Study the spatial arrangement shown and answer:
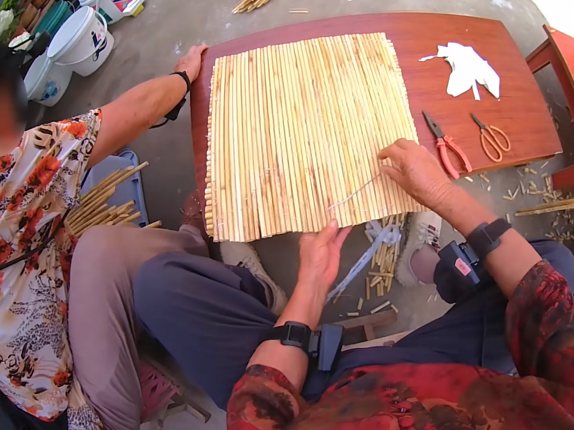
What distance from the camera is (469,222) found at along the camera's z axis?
0.954 feet

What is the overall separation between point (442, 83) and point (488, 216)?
0.378 metres

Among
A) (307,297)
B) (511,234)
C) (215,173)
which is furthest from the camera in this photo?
(215,173)

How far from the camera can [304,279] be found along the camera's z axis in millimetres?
402

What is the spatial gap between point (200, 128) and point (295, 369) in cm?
46.6

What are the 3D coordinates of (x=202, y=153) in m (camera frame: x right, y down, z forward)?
(-0.167, -0.119, 0.506)

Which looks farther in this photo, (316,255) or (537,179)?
(537,179)

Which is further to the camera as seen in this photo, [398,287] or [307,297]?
[398,287]

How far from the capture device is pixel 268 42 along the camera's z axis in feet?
1.726

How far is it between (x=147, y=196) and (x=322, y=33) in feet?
2.221

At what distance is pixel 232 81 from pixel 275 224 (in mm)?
320

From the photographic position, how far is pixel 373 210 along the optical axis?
456 millimetres

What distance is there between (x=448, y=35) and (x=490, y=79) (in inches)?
6.33

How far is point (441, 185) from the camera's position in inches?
12.96

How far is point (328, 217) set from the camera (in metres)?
0.454

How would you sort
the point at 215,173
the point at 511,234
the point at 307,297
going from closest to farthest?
the point at 511,234 → the point at 307,297 → the point at 215,173

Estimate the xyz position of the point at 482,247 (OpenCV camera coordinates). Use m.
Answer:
(0.247, 0.041, 0.279)

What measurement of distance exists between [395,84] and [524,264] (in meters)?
0.422

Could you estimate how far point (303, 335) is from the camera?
1.105 ft

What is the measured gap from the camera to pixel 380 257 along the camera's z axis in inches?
25.76

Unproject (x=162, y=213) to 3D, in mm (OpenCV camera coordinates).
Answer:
(-385, -7, 777)

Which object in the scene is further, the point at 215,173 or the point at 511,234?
the point at 215,173

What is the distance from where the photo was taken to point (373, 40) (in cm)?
49.9
